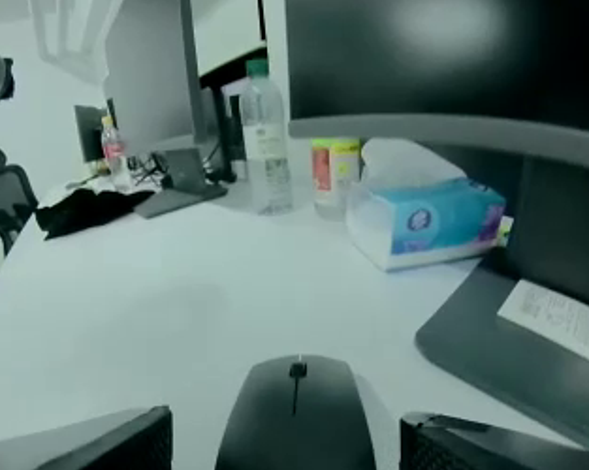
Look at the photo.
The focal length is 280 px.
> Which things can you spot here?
I can see a computer mouse, a pack of tissues, plastic bottles, monitors and a dark cloth on a white desk.
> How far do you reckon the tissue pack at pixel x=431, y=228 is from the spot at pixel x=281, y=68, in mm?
~854 mm
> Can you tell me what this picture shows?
It shows a white office desk seen from close up, with a dark mouse in front and monitors, bottles and tissues further back.
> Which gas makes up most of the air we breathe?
Nitrogen
